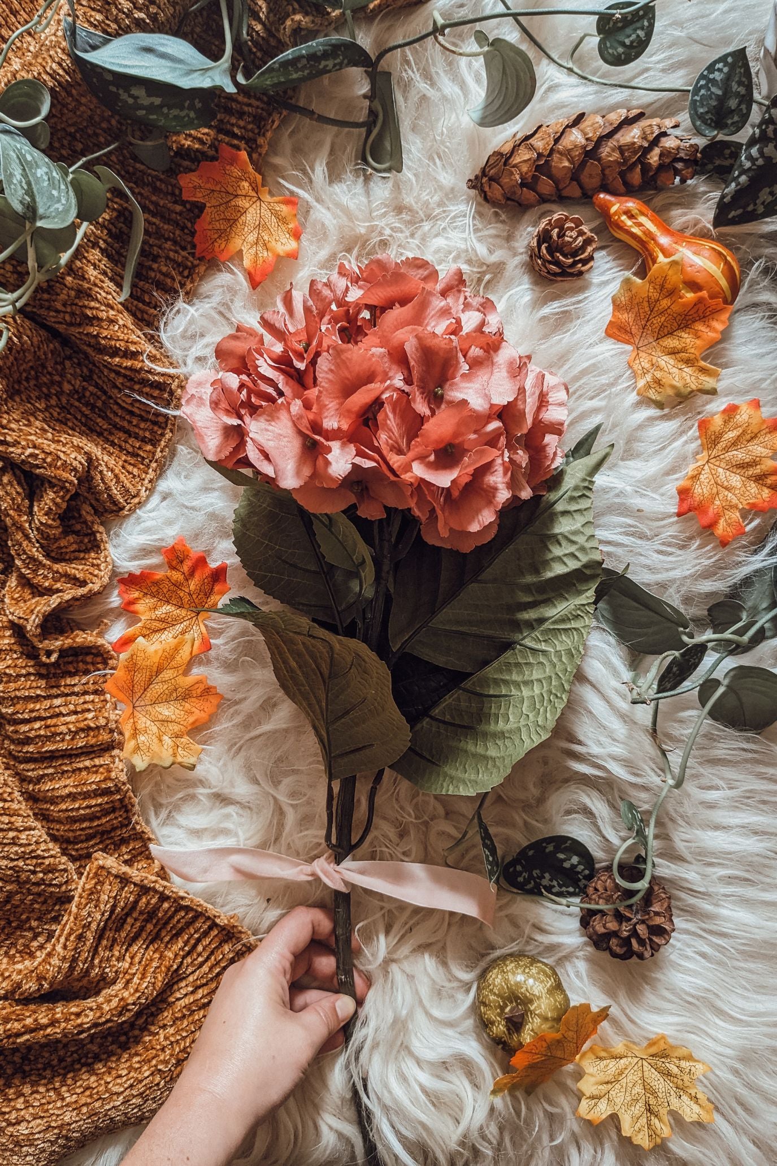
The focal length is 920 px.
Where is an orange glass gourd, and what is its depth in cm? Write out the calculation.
Location: (670, 243)
Edges: (594, 197), (739, 288)
Size in pixels = √((739 − 594)² + (288 − 197)²) = 171 px
Real size ≈ 10.1 cm
Depth = focal length × real size / size in pixels = 920 × 10.1 / 171 = 54.3 cm
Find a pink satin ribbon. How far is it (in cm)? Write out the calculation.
Location: (340, 877)
Edges: (152, 852), (494, 896)
Size in pixels = √((494 − 152)² + (896 − 852)²) = 345 px
Real size ≈ 20.7 cm
Depth = focal length × real size / size in pixels = 920 × 20.7 / 345 = 55.2 cm
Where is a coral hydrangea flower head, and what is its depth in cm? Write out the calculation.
Location: (383, 402)
Edges: (191, 378), (561, 434)
Size in pixels = √((561 − 191)² + (434 − 378)²) = 374 px
Real size ≈ 17.2 cm
Depth = focal length × real size / size in pixels = 920 × 17.2 / 374 = 42.3 cm
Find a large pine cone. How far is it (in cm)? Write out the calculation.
Location: (586, 159)
Edges: (469, 180), (695, 144)
Size in pixels = √((695 − 469)² + (180 − 144)²) = 229 px
Real size ≈ 13.7 cm
Depth = focal length × real size / size in pixels = 920 × 13.7 / 229 = 55.0 cm
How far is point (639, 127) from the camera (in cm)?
54.6
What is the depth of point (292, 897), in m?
0.59
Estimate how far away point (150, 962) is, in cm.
57.9
